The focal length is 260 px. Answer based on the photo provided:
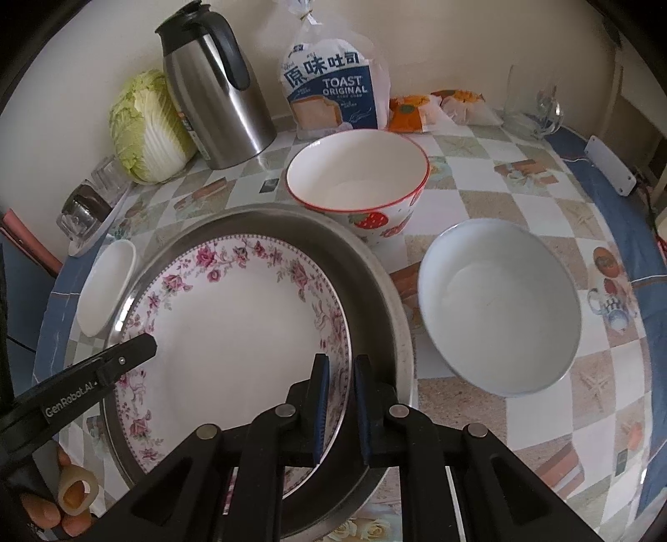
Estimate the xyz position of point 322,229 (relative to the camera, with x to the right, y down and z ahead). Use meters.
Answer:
(-0.010, -0.040, 0.157)

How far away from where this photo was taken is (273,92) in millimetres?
345

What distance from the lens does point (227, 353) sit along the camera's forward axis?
161mm

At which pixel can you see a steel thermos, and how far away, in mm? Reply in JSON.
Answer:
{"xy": [217, 92], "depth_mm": 228}

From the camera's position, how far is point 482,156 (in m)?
0.252

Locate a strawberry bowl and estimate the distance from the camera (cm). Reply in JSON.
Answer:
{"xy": [359, 179], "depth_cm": 23.6}

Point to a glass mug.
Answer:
[534,104]

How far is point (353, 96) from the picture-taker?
0.241 metres

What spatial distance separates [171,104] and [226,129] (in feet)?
0.405

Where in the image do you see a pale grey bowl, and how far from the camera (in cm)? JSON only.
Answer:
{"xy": [500, 309], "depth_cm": 15.3}

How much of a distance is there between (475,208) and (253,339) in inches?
9.03

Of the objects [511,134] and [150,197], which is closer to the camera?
[511,134]

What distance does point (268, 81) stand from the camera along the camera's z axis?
1.058ft

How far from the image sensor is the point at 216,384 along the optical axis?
15.3cm

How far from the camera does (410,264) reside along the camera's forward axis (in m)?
0.202

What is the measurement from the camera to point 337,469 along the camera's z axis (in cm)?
9.5

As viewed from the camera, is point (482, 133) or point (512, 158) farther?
point (482, 133)

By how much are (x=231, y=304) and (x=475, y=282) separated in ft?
0.564

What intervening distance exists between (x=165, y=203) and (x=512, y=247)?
1.466 ft

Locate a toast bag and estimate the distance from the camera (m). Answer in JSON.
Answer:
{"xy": [334, 92], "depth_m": 0.239}

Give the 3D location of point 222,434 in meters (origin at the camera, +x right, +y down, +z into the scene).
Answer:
(-0.037, 0.045, 0.068)

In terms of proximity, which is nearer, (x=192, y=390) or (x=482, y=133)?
(x=192, y=390)

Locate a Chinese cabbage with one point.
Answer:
(146, 125)
